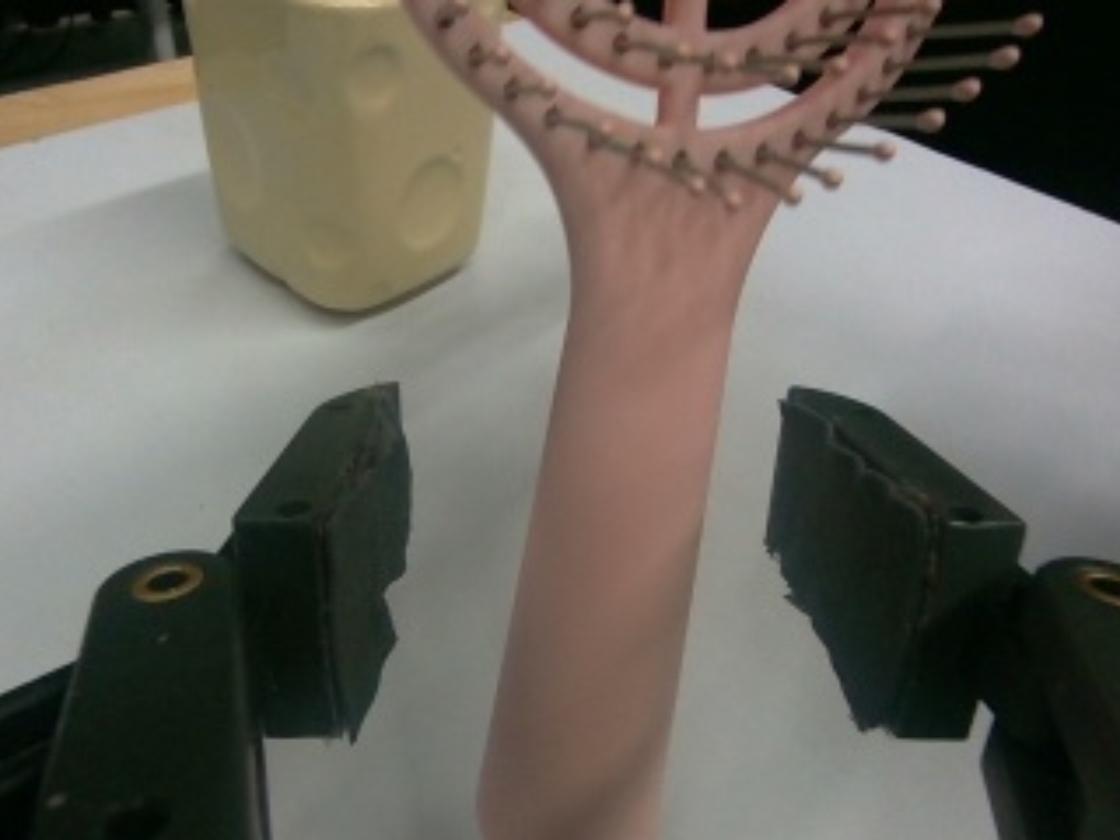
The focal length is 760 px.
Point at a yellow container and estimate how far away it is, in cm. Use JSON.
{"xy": [341, 141], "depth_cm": 22.8}
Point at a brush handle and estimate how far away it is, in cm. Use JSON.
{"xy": [621, 526], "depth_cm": 9.7}
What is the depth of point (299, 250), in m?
0.263
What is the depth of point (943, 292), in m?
0.353
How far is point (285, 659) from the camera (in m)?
0.074
